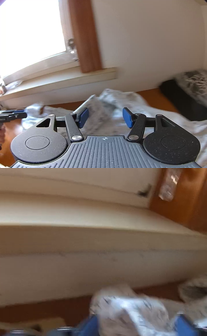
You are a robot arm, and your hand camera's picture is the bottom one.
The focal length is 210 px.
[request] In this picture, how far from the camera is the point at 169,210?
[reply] 36.7 cm
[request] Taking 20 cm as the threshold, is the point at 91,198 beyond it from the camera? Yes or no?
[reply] Yes
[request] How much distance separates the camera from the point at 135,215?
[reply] 31.6 cm
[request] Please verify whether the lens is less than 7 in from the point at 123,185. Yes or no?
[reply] No
